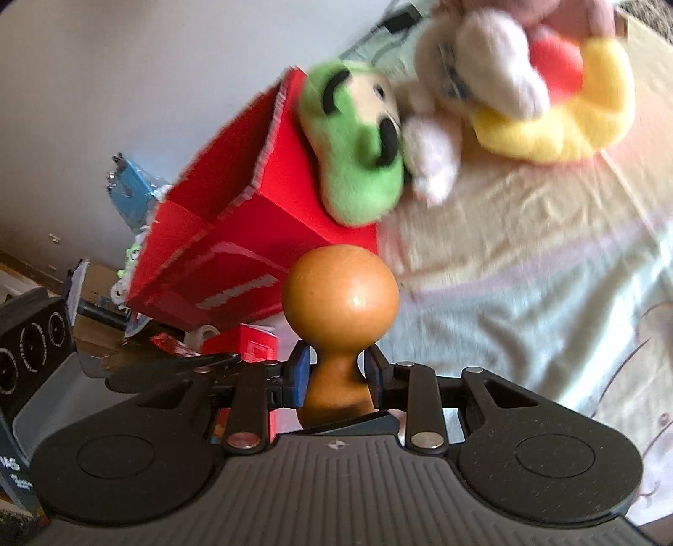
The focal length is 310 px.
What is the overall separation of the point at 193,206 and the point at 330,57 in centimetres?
44.7

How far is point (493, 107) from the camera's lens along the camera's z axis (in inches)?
5.68

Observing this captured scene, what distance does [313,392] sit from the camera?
113 mm

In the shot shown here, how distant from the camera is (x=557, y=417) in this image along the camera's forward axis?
0.06 metres

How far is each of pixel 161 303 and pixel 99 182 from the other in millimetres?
1040

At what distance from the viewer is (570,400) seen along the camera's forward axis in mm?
118

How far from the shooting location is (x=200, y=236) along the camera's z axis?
0.21 meters

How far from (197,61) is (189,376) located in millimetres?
787

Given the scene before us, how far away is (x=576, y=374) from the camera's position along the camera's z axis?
0.403 feet

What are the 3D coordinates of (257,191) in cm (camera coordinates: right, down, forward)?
(-4.7, -4.6, 17.2)

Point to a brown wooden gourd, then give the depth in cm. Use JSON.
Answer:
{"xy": [341, 290], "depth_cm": 11.1}

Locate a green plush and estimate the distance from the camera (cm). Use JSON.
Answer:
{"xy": [353, 160], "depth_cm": 18.1}

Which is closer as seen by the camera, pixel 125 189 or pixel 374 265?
pixel 374 265

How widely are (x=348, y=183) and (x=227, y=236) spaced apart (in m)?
0.09

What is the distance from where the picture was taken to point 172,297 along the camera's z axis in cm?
30.0

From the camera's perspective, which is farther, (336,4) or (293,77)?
(336,4)

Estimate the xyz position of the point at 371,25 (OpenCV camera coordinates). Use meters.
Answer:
(0.066, -0.511, 0.502)

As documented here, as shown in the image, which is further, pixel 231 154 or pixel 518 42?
pixel 231 154

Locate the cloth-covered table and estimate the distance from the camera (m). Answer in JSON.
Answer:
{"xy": [526, 294], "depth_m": 0.164}

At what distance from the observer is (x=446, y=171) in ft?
0.66

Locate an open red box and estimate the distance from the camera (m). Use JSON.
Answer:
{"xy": [253, 202], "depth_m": 0.178}
